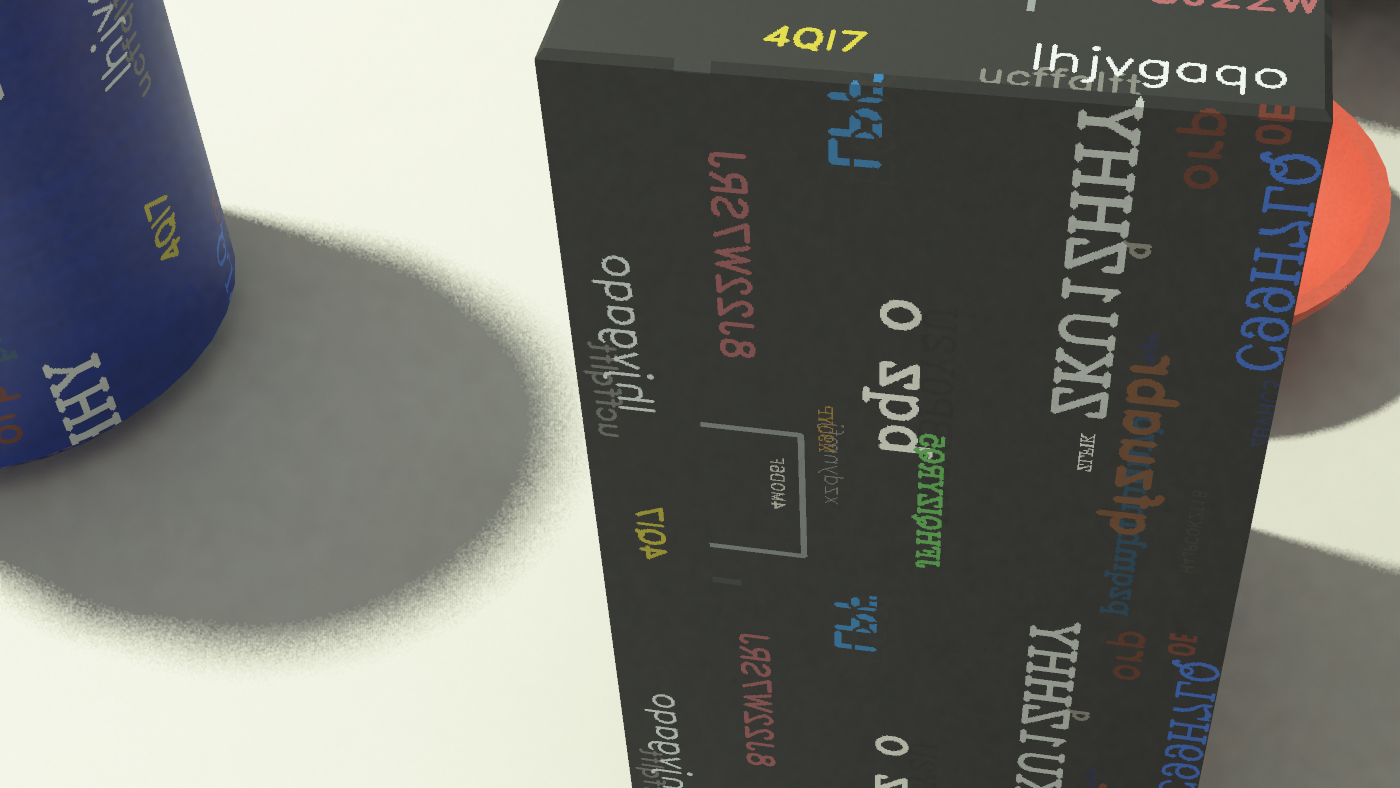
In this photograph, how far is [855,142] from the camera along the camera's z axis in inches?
7.68

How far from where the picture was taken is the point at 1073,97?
7.35 inches

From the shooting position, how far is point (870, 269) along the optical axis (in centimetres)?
20.6

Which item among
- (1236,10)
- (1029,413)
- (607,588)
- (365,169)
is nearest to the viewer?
(1236,10)

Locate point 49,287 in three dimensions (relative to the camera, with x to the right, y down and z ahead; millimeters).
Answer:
(-99, -16, 317)

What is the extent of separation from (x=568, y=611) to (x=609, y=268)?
113 millimetres

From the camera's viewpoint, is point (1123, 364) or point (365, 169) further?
point (365, 169)

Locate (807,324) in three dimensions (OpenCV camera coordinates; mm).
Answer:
(11, -7, 213)

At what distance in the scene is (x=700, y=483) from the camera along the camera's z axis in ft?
0.767

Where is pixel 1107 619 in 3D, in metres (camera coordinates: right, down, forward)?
(0.046, 0.026, 0.236)

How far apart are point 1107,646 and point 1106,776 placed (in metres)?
0.026

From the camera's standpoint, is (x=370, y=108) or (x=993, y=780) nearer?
(x=993, y=780)

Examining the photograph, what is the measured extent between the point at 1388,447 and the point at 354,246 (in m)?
0.182

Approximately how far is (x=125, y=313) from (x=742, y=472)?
0.140m

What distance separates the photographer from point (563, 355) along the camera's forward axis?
1.166 feet

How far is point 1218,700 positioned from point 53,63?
19.0cm

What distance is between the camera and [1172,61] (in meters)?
0.189

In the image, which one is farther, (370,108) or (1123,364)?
(370,108)

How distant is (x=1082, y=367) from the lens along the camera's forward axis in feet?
0.687

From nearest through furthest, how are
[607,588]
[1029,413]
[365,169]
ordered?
[1029,413] → [607,588] → [365,169]

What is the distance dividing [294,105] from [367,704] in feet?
0.489

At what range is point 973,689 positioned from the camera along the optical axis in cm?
25.0

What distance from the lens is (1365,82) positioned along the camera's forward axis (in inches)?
15.61
